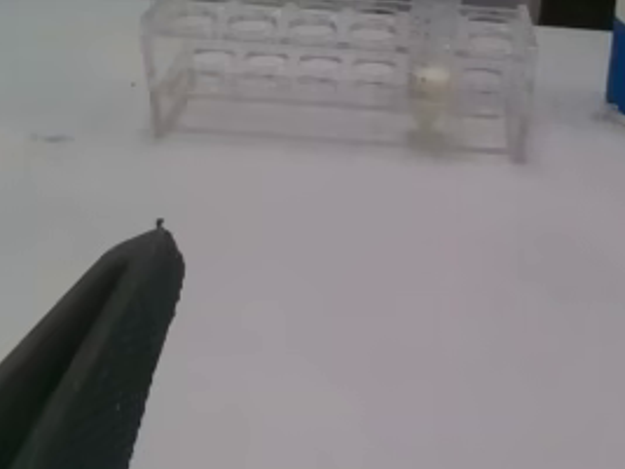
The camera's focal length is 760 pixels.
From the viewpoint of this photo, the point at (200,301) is thirty-eight centimetres away.
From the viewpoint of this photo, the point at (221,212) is forty-four centimetres away.
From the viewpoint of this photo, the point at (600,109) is fifty-four centimetres away.
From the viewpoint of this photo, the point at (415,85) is forty-seven centimetres away.
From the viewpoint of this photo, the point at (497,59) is forty-eight centimetres away.
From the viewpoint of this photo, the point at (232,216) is forty-three centimetres away.
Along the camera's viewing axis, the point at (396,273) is thirty-nine centimetres out.
